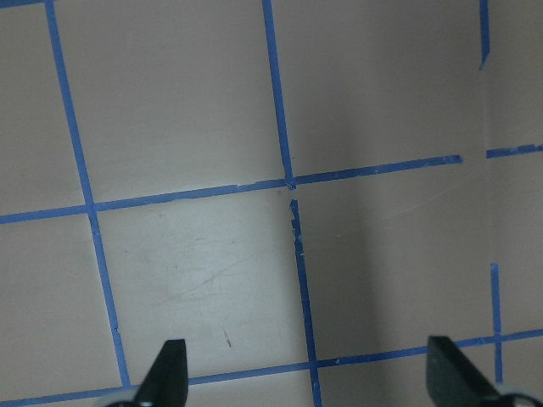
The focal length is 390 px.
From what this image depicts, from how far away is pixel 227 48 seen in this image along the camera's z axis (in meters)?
0.442

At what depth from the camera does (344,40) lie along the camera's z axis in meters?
0.444

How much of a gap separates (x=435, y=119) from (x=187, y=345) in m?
0.409

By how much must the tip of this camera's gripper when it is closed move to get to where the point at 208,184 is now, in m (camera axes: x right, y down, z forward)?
(-0.090, -0.082, 0.306)

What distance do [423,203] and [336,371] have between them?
242 mm

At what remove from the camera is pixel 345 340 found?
1.644 ft

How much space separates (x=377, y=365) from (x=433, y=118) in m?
0.316

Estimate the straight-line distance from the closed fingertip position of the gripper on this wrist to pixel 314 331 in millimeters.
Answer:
355

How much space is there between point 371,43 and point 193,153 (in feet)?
0.779

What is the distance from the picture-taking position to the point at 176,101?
1.477 feet

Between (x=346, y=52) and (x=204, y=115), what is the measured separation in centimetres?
17.7

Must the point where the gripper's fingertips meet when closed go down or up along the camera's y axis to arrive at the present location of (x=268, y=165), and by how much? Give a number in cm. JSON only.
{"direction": "up", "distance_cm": 10.4}

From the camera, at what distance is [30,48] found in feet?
1.435

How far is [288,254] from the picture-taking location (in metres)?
0.482

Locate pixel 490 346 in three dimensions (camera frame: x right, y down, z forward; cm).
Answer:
(28.0, 18.2, 50.6)

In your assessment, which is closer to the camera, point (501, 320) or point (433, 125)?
point (433, 125)

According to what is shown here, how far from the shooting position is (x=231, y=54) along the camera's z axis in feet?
1.455

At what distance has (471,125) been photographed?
46.1 centimetres

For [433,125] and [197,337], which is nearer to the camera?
[433,125]

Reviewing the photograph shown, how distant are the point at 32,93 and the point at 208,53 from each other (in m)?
0.205

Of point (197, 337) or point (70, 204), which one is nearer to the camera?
point (70, 204)

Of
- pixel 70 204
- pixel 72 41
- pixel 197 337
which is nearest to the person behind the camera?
pixel 72 41

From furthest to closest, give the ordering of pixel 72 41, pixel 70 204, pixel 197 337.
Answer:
pixel 197 337 > pixel 70 204 > pixel 72 41

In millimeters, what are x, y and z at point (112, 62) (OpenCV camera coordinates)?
(-181, -161, 442)

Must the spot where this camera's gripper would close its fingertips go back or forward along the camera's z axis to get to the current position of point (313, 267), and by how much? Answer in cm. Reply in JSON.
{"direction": "forward", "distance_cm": 32.4}

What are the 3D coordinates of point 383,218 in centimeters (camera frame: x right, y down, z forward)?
(13.2, 1.6, 47.7)

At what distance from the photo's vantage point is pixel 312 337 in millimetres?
499
